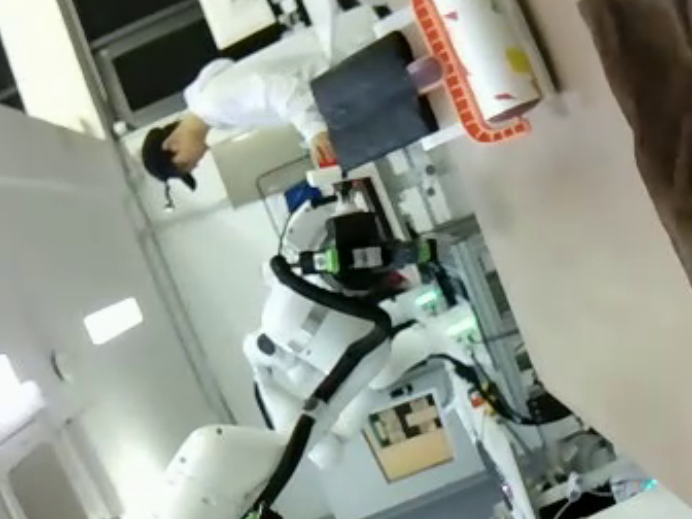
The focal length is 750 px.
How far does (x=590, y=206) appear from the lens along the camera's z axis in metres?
0.548

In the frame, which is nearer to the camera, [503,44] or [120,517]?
[503,44]

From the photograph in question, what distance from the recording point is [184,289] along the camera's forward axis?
21.230 feet

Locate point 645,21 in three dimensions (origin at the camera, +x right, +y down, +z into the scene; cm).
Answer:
(14.3, -11.6, 33.1)

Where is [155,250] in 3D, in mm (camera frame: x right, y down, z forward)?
(-1655, -90, 6396)

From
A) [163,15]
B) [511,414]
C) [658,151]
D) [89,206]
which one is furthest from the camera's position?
[163,15]

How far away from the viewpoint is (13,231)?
3.760 m

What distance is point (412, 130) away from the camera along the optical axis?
55.3cm

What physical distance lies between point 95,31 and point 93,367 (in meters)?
3.378

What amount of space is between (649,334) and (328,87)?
0.303 meters

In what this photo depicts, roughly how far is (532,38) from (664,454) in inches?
13.76

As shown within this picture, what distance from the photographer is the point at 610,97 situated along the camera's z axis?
17.09 inches

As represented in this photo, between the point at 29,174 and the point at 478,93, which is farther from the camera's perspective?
the point at 29,174

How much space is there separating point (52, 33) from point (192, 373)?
3.010 metres

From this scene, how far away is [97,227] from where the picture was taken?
16.909 ft

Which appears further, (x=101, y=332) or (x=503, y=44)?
(x=101, y=332)

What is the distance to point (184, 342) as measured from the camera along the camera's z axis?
6045 mm

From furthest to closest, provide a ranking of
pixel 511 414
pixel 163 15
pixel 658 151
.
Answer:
pixel 163 15, pixel 511 414, pixel 658 151

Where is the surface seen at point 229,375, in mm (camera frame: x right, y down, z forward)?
(-1008, 1002, 6393)

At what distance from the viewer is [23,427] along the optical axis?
9.865 ft

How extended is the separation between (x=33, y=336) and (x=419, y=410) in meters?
1.902

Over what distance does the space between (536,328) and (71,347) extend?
136.87 inches

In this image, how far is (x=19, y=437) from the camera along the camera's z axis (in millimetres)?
2927
